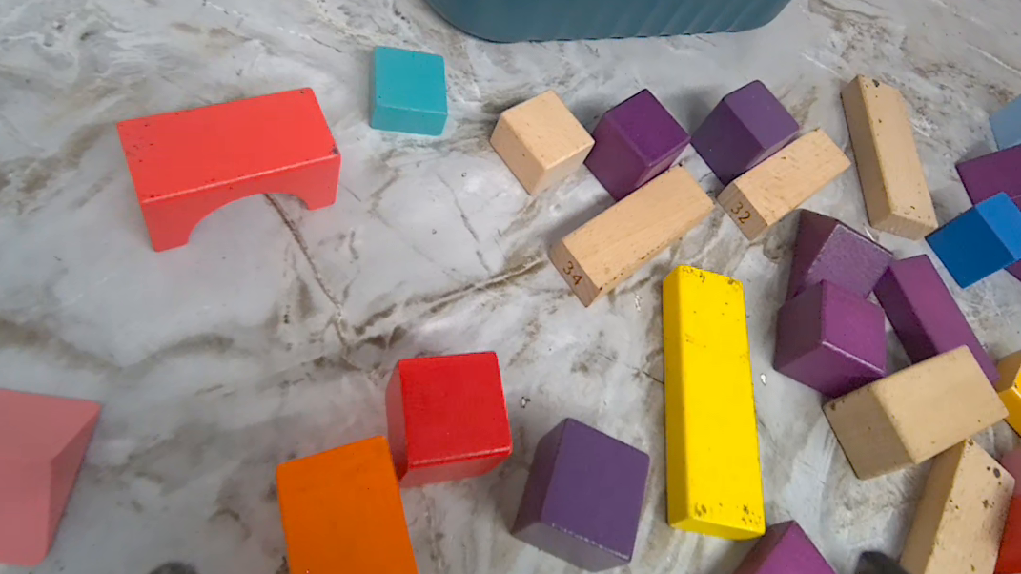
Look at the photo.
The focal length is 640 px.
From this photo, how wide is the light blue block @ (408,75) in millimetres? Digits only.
28

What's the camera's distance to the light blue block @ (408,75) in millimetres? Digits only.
249

